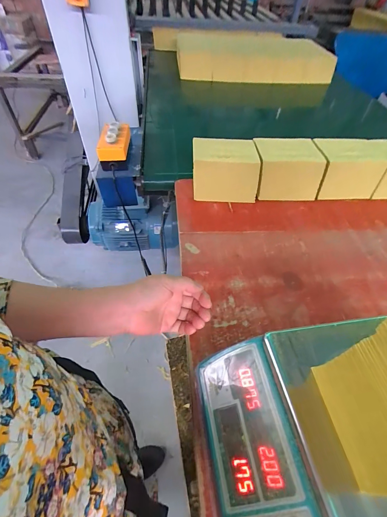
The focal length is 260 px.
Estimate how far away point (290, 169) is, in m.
0.654
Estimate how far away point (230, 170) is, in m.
0.643
